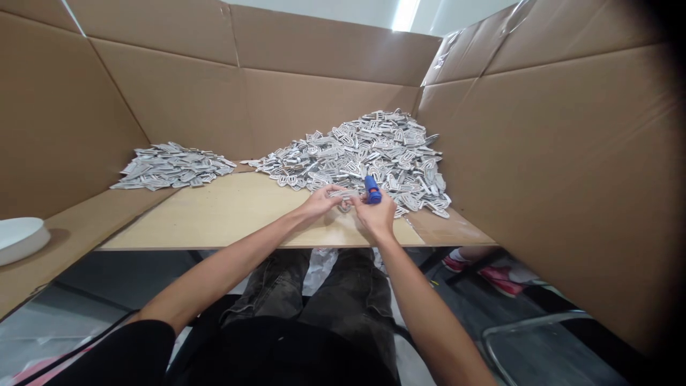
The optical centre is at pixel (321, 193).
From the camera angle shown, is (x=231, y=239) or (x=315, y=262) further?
(x=315, y=262)

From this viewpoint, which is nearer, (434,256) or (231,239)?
(231,239)

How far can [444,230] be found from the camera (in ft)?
1.436

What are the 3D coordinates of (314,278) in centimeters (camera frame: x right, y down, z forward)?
(-3.7, 56.8, 85.7)

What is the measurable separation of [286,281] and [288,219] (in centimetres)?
22.6

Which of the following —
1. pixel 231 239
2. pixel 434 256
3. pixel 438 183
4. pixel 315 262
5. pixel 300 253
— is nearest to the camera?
pixel 231 239

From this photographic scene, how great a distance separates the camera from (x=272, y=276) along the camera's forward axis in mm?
411

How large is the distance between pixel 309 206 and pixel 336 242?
0.397 ft

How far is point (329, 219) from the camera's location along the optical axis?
44.4 centimetres

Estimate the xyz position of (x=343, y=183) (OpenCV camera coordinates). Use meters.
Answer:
(0.074, -0.043, 0.590)

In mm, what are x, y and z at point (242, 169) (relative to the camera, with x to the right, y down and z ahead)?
(-326, -129, 699)

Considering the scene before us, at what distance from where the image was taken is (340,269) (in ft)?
1.820

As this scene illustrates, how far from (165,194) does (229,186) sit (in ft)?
0.548

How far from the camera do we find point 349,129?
2.260 ft

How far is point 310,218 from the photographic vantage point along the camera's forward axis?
1.198ft

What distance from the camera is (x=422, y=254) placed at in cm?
124.0

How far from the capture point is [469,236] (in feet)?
1.380

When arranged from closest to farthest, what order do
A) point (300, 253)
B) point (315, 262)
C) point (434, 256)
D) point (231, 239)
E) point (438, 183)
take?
point (231, 239) < point (300, 253) < point (438, 183) < point (434, 256) < point (315, 262)

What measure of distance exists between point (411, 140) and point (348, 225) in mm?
488

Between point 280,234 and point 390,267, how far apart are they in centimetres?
21.6

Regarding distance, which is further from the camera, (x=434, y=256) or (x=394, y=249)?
(x=434, y=256)

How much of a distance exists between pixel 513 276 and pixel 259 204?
1.573 metres

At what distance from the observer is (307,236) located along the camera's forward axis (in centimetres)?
38.0
